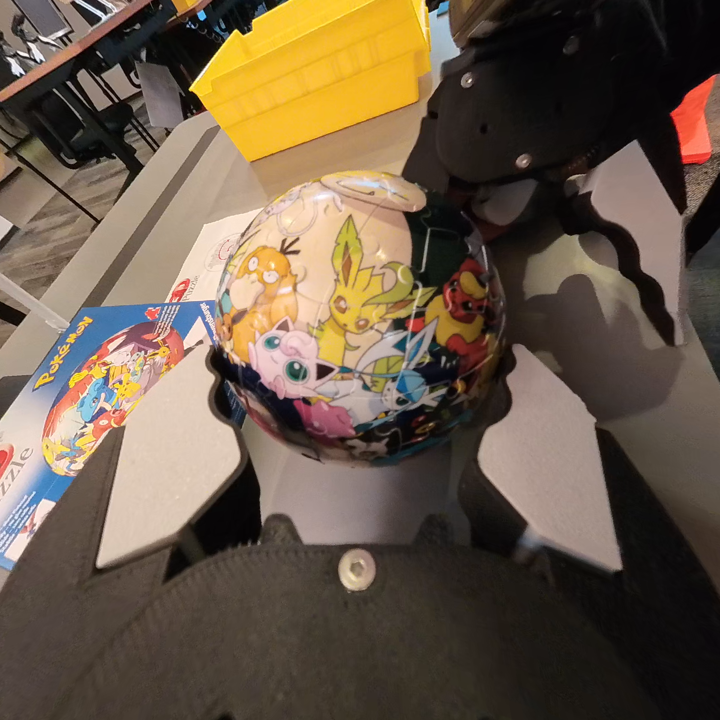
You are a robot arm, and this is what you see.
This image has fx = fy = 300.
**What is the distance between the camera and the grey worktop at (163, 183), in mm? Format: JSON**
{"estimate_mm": 555}

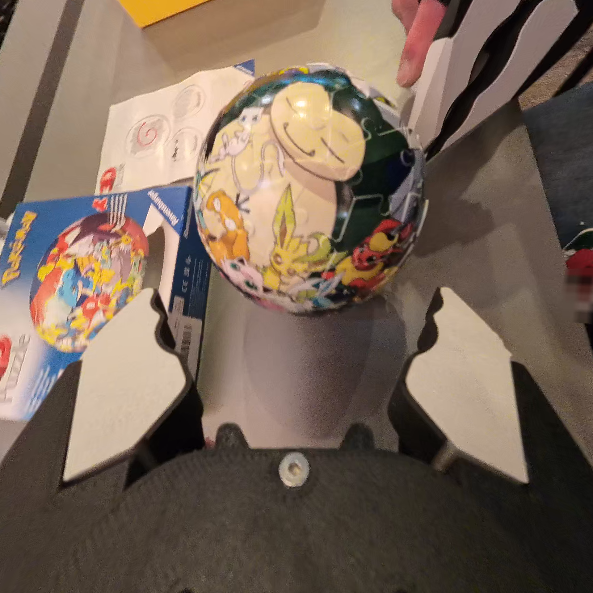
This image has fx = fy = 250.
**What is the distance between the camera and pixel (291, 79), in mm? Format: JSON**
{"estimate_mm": 97}

